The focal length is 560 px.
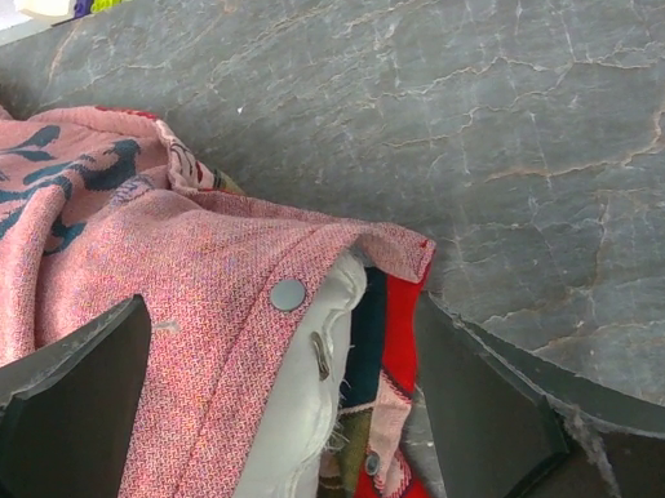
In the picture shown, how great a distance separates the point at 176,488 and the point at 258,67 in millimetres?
322

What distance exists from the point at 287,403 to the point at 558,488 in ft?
0.495

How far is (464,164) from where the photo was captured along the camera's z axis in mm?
325

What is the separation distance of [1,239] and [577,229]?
28.4 cm

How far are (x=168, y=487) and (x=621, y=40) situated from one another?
0.291m

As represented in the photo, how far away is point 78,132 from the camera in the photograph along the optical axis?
425mm

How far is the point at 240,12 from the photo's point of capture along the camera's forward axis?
0.432 m

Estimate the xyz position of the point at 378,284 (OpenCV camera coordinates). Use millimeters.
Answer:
(23, 18, 288)

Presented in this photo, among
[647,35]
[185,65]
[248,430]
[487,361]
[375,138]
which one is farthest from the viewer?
[185,65]

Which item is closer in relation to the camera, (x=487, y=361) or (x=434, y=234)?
(x=487, y=361)

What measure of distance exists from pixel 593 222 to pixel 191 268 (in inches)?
7.94

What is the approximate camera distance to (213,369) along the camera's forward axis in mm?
179

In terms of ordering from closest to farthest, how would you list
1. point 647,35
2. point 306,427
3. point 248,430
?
point 248,430 → point 306,427 → point 647,35

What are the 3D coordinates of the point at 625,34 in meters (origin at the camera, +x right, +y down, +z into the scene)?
(0.145, -0.107, 0.289)

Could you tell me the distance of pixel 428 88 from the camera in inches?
13.46

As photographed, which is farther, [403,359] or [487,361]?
[403,359]

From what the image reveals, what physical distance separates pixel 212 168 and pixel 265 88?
0.072 metres

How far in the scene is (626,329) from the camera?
0.275 meters

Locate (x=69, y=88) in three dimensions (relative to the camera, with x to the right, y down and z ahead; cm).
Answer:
(-27.1, -16.5, 54.9)

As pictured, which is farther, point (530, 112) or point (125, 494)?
point (530, 112)

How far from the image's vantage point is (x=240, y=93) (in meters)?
0.421

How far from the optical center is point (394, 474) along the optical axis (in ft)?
1.018

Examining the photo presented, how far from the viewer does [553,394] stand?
3.36 inches
